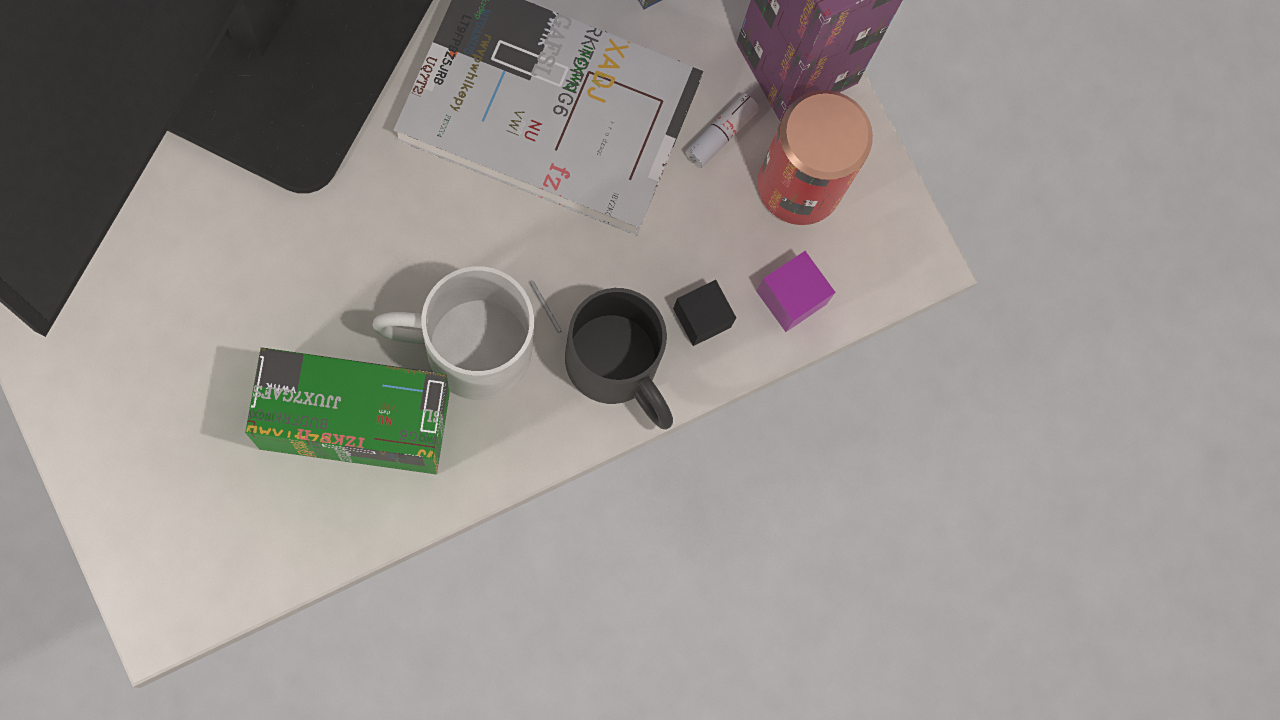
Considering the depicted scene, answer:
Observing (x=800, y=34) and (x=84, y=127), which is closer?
(x=84, y=127)

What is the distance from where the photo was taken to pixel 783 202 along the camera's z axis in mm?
1319

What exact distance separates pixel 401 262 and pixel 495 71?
0.529ft

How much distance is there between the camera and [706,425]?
82.48 inches

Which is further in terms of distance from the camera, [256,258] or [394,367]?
[256,258]

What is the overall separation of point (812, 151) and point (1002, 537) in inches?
38.21

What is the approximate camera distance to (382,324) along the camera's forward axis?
124.8 cm

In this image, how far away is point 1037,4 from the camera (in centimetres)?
223.8

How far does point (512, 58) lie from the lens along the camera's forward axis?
134.6cm

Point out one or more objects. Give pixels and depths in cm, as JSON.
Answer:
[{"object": "mug", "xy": [471, 331], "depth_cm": 131.9}, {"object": "can", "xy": [814, 157], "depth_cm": 124.3}]

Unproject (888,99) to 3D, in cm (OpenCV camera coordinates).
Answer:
(30.7, -32.2, 219.7)

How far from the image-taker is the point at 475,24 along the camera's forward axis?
4.429ft

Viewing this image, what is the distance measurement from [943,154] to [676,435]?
48.5cm

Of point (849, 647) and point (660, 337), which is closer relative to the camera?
point (660, 337)

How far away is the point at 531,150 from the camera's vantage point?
1.332m

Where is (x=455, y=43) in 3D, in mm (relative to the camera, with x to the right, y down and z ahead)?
(-140, -239, 1346)

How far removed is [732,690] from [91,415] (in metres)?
0.959

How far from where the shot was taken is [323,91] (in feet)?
4.406
